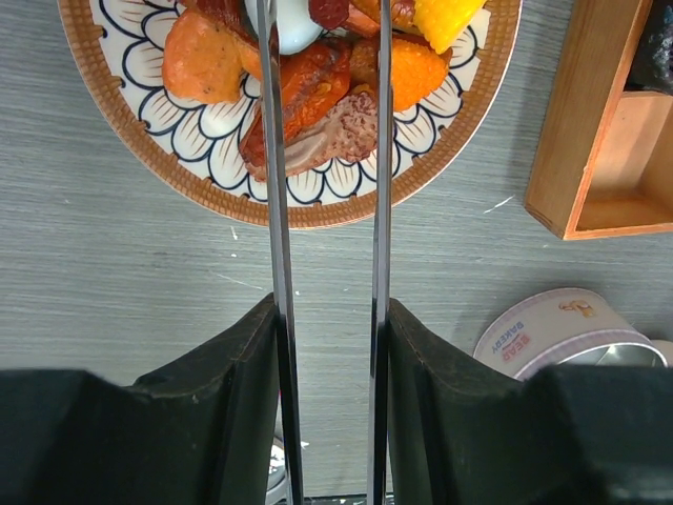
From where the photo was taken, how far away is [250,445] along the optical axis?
0.09 m

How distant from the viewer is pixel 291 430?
0.12m

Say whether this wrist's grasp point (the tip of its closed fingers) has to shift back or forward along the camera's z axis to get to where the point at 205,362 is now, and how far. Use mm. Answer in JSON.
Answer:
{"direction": "back", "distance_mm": 65}

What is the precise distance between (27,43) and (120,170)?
0.239 ft

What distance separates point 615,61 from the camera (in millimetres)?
207

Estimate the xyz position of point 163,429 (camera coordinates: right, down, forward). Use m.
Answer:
(-0.022, 0.022, 0.051)

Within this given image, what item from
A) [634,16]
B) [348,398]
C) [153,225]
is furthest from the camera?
[348,398]

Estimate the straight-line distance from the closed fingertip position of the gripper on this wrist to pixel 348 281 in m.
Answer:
0.16

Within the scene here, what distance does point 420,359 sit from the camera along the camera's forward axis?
0.281ft

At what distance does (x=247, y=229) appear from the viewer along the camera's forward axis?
0.906ft

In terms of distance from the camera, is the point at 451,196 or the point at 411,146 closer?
the point at 411,146

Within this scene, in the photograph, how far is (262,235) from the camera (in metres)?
0.28

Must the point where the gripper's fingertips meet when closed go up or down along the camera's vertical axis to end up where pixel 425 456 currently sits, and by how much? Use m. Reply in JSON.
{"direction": "down", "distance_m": 0.018}

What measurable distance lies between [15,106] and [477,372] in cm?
26.3

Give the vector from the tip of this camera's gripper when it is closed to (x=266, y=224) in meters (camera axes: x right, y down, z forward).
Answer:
(-0.037, -0.034, 0.083)

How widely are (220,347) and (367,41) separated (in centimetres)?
17.0

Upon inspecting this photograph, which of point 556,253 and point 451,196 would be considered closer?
point 451,196

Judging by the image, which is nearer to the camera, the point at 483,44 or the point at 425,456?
the point at 425,456

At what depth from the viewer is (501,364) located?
1.097ft

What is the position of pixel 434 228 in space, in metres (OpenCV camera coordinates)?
(0.071, -0.018, 0.299)

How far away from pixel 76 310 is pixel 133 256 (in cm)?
6.4

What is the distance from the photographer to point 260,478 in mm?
101

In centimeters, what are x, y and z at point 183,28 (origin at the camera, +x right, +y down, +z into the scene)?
(-6.8, -10.0, 18.2)

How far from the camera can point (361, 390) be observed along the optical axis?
38.0 cm

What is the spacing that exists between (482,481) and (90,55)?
0.21 m

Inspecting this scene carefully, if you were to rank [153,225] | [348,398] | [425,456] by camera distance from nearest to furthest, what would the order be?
[425,456] < [153,225] < [348,398]

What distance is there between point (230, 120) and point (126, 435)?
0.689 feet
